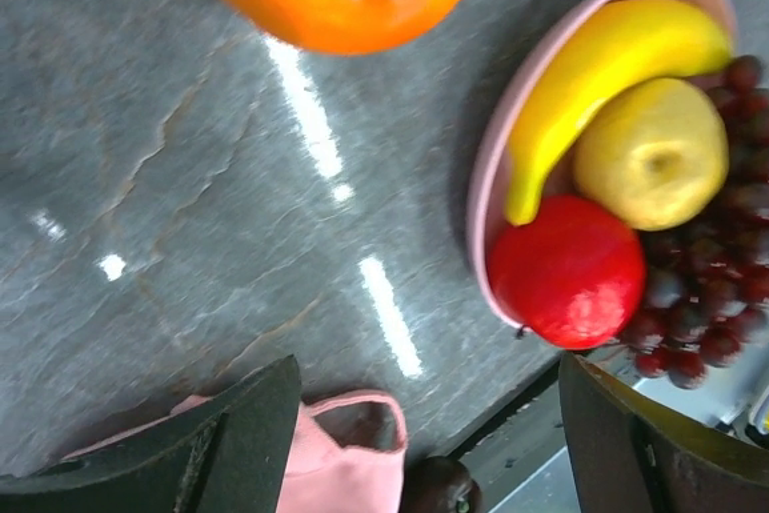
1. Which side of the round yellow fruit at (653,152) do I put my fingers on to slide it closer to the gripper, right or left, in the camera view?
Right
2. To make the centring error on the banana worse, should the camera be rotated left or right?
Left
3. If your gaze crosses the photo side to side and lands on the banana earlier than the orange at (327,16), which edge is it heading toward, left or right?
Left
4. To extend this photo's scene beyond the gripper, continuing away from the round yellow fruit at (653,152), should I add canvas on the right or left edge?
Left
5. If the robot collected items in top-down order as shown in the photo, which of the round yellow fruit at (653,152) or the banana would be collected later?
The round yellow fruit
